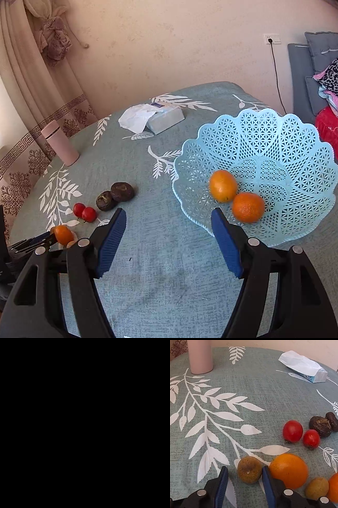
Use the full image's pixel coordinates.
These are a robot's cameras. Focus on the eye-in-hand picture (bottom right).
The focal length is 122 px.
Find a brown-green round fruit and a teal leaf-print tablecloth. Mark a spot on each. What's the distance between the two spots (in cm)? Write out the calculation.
Brown-green round fruit: at (249, 470), depth ≈ 11.1 cm
Teal leaf-print tablecloth: at (187, 466), depth ≈ 12.7 cm
Gap in the image plane ≈ 7.1 cm
Depth gap = 12.7 - 11.1 = 1.6 cm
Total distance = √(gap in the image plane² + depth gap²) = √(7.1² + 1.6²) = 7.3 cm
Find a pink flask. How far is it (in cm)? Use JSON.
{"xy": [199, 346], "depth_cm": 21.8}
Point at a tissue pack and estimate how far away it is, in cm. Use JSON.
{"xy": [303, 367], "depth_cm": 27.3}
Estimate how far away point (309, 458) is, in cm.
14.6
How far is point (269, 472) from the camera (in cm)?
10.5
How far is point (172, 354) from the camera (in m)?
0.47
